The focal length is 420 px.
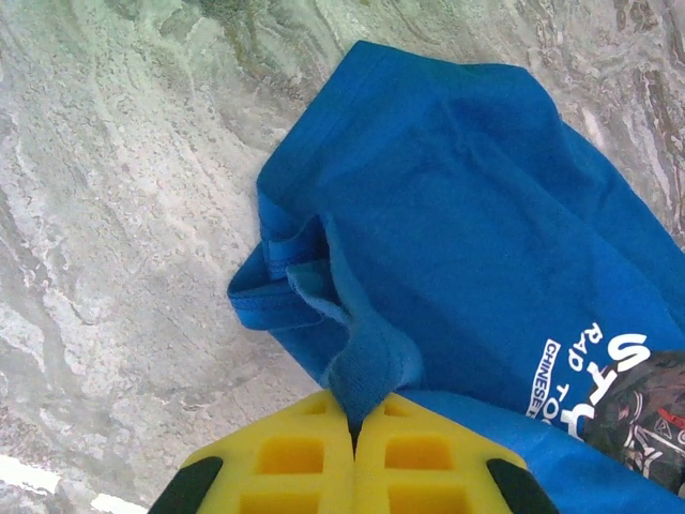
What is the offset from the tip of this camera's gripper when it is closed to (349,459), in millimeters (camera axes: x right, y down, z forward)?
(-1, -5, -30)

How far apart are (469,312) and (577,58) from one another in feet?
0.70

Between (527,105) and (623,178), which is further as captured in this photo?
(623,178)

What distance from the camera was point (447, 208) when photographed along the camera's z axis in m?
0.25

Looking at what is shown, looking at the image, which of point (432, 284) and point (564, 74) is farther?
point (564, 74)

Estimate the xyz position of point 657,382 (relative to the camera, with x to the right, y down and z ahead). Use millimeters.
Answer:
(229, 92, 307)

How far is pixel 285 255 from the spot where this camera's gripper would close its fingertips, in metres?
0.12

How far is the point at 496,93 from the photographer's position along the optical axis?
24.5cm

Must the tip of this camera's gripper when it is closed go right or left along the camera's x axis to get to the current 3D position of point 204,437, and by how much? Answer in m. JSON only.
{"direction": "left", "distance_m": 0.071}

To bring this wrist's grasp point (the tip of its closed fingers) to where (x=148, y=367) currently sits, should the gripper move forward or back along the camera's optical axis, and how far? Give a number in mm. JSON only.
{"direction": "forward", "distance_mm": 103}

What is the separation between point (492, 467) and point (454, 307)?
19.7cm

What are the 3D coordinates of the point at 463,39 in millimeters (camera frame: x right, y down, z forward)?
(76, -144, 274)

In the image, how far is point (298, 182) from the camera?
222 millimetres

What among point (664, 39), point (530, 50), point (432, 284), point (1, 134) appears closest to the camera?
point (1, 134)

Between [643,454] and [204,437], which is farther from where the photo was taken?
[643,454]

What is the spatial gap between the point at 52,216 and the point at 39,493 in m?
0.12

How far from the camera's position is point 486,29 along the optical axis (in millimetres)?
281

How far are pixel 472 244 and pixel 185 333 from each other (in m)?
0.17

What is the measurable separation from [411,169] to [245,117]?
9.7 cm

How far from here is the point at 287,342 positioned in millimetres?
216

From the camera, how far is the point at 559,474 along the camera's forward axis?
0.26 m

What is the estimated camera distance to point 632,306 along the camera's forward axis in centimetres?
28.9

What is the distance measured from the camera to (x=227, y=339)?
210 millimetres

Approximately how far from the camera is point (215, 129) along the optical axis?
0.702ft

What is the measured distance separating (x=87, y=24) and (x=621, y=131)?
35.9 centimetres

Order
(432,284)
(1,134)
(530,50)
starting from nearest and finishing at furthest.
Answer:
1. (1,134)
2. (432,284)
3. (530,50)

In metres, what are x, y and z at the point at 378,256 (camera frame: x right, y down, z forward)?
(0.017, -0.001, 0.237)
